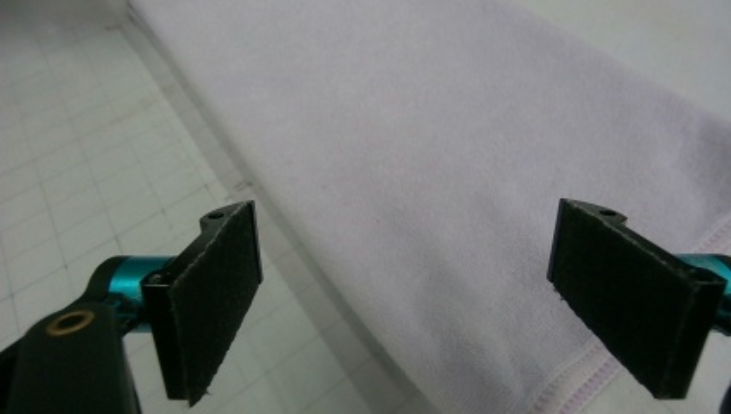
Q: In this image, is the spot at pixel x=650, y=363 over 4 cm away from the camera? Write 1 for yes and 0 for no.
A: 1
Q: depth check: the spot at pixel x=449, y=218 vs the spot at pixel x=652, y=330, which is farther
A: The spot at pixel x=449, y=218 is more distant.
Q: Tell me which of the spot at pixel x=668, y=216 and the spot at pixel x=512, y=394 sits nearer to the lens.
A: The spot at pixel x=512, y=394 is nearer.
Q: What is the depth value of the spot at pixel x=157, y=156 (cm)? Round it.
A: Close to 20 cm.
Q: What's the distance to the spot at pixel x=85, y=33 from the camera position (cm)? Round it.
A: About 26 cm from the camera.
